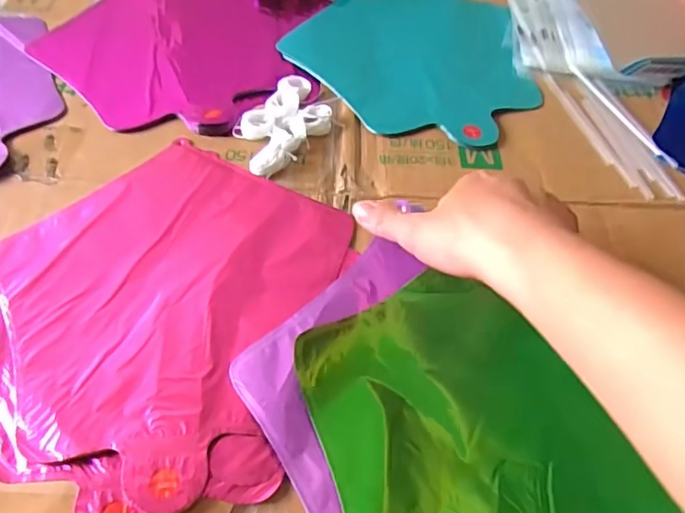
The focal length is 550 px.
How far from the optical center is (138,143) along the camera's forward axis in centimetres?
44.7

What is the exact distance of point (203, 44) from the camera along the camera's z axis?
0.528 m

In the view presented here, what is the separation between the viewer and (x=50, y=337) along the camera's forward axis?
0.337 meters

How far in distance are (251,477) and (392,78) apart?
36.1 centimetres

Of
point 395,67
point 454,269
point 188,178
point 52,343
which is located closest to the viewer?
point 454,269

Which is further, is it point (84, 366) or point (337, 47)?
point (337, 47)

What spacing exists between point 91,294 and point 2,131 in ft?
0.653

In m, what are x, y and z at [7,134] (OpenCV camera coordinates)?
(-0.277, -0.101, 0.444)

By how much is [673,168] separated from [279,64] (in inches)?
13.67

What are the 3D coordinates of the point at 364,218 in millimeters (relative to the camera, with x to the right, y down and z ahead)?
(14, -25, 360)

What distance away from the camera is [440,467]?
0.976ft

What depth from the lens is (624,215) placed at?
41.2cm

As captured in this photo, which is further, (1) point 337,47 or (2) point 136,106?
(1) point 337,47

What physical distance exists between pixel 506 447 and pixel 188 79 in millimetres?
394

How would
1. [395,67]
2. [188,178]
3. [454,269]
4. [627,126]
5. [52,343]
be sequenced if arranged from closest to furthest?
[454,269] → [52,343] → [188,178] → [627,126] → [395,67]

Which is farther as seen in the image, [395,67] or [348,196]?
[395,67]

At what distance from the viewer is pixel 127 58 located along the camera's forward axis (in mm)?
507

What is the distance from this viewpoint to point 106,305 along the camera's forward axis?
0.352m

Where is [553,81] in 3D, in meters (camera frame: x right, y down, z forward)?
(0.191, -0.159, 0.503)

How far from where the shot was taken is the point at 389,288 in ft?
1.206

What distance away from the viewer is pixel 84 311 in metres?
0.349

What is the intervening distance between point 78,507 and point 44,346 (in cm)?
10.4
